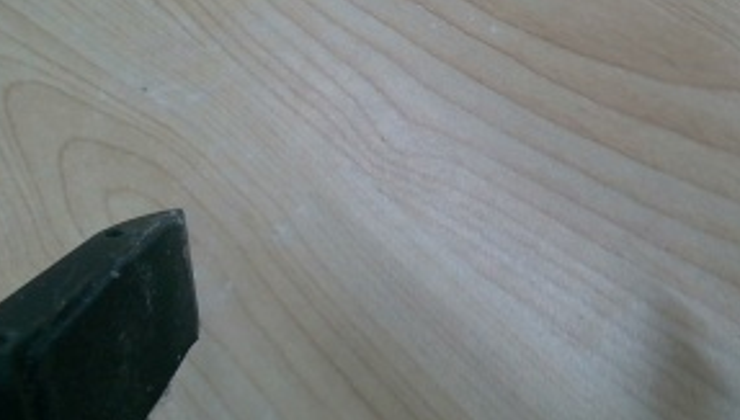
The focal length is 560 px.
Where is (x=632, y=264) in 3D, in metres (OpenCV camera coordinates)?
(0.056, 0.011, 0.114)

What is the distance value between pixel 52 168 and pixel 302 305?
0.259 feet

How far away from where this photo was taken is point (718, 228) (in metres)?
0.113

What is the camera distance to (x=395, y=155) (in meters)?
0.135

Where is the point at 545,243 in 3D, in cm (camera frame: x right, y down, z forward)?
(3.8, 0.7, 11.9)

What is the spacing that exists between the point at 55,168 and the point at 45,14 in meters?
0.057

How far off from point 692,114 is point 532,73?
3.9 centimetres

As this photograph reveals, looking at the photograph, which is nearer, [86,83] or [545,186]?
[545,186]

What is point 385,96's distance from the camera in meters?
0.142

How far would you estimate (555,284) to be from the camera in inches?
4.55

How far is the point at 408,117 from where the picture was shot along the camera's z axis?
0.455ft

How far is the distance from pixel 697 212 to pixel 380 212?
7.0cm

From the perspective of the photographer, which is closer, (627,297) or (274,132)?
(627,297)

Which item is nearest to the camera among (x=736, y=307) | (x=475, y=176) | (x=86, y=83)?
(x=736, y=307)

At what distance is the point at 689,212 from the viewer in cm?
11.6

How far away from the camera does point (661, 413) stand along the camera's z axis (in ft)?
0.335

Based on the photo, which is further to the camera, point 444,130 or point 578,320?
point 444,130

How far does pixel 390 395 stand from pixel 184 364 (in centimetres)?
4.5

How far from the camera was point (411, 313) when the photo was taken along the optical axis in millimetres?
119

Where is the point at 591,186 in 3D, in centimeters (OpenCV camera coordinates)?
(5.0, -0.5, 12.2)

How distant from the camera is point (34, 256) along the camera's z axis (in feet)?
0.466

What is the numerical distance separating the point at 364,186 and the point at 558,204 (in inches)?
1.76

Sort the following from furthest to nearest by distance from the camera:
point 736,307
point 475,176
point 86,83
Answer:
point 86,83
point 475,176
point 736,307
